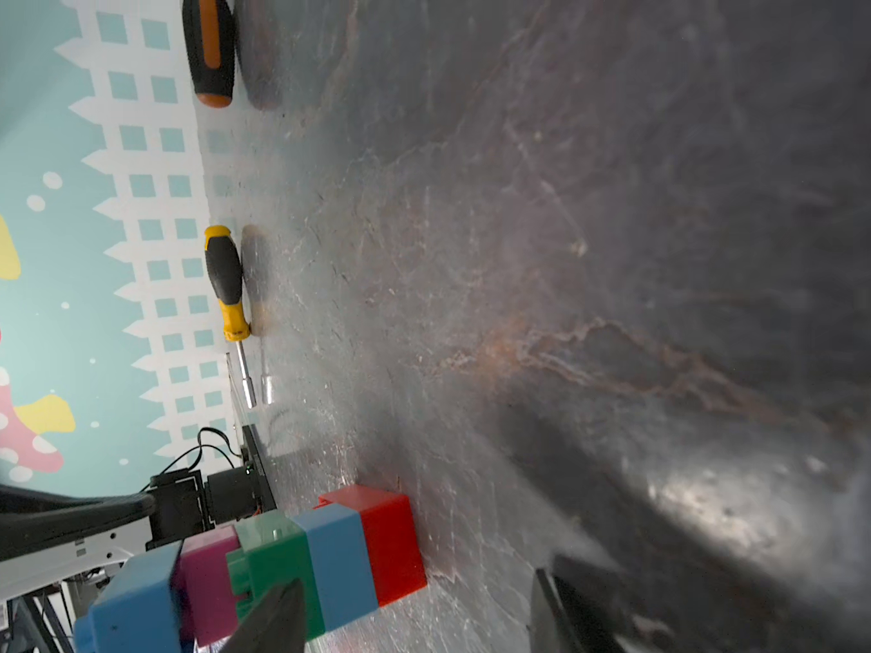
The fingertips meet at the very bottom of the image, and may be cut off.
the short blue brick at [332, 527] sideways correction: left 28mm
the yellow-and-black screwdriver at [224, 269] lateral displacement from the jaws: left 186mm
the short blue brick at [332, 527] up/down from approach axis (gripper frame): down 21mm
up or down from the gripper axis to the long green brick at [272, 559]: down
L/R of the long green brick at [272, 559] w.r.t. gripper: left
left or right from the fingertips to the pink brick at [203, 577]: left
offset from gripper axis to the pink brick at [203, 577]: left 71mm and down 34mm
